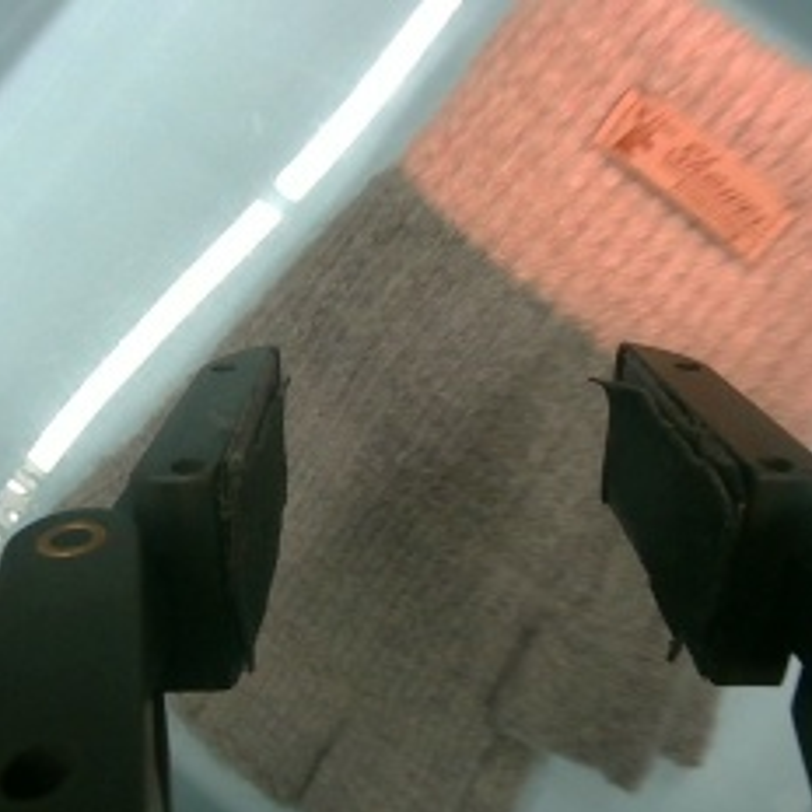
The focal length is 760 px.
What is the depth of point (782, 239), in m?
0.151
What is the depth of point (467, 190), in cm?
15.6
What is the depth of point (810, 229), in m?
0.151
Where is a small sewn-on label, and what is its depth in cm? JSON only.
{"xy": [652, 141], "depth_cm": 15.2}
